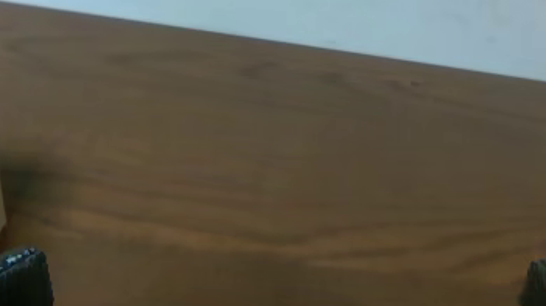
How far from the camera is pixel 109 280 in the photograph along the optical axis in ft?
0.979

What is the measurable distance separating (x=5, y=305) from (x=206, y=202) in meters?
0.277

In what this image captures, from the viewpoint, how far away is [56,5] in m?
0.586

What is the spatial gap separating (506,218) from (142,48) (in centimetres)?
38.9

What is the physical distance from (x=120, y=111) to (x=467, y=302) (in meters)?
0.309

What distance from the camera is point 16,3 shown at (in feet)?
1.906

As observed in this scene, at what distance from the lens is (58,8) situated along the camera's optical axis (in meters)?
0.587

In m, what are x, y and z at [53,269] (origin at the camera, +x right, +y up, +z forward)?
(-0.126, -0.067, 0.299)

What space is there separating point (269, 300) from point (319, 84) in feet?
0.934

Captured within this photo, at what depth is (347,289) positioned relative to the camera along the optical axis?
0.319 m

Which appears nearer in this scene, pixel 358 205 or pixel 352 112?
pixel 358 205

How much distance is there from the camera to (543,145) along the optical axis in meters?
0.505

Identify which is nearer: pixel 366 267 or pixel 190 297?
pixel 190 297

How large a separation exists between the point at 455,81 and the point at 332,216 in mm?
313

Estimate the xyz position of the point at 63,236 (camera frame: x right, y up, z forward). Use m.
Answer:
(-0.130, -0.051, 0.319)

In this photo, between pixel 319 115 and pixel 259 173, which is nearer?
pixel 259 173

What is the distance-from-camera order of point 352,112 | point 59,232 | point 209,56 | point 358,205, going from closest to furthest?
1. point 59,232
2. point 358,205
3. point 352,112
4. point 209,56

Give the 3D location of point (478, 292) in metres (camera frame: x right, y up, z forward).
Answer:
(0.133, -0.090, 0.332)

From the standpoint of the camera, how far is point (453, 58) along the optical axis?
0.620 m

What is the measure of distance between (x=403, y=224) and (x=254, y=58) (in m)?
0.271

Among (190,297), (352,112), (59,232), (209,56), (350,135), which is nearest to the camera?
(190,297)

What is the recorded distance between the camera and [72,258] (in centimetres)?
30.7

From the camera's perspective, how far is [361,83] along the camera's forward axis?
553 millimetres
